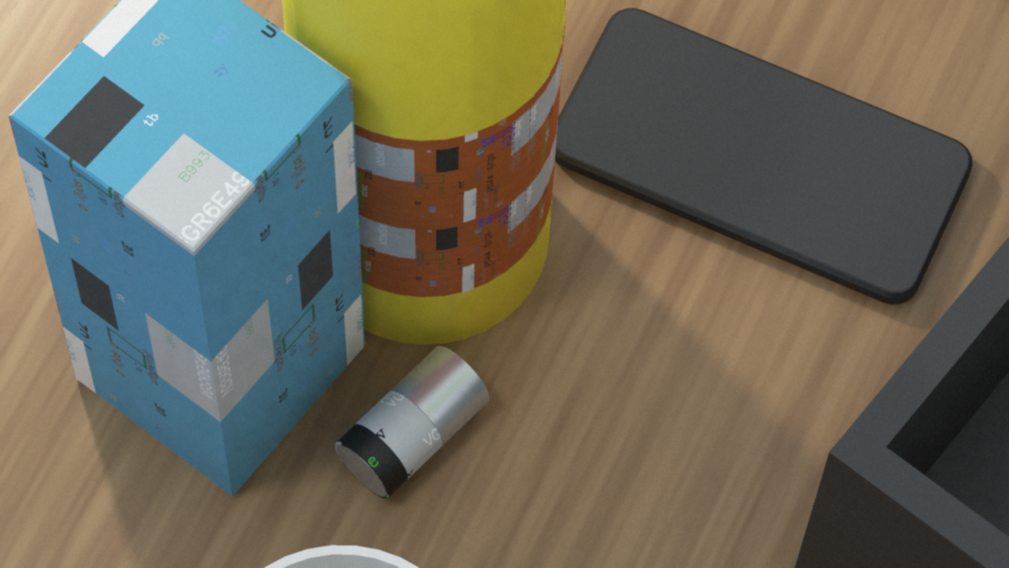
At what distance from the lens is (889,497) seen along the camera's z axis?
0.976 meters

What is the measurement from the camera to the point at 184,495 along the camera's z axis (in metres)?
1.100

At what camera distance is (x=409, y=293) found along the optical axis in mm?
1087

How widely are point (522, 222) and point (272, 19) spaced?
162mm

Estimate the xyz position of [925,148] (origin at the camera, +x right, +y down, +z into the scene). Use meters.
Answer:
(0.151, -0.049, 1.152)

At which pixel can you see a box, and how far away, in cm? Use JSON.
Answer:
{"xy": [199, 223], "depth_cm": 92.5}

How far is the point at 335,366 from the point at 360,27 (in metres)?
0.208

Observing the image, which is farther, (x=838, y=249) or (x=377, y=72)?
(x=838, y=249)

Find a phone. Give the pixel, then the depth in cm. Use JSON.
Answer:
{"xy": [762, 155], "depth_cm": 115.0}

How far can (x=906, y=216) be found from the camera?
3.743ft

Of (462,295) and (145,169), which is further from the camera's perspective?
(462,295)

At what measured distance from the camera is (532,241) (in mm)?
1095

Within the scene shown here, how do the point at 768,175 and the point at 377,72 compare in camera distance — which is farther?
the point at 768,175

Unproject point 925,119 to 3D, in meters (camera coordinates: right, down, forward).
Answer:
(0.153, -0.060, 1.167)

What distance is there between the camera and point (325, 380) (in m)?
1.109

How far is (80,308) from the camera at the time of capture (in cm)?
104.5

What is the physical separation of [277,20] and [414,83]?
9.34 inches

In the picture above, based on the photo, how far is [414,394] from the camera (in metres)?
1.089

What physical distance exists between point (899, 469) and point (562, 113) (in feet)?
0.770
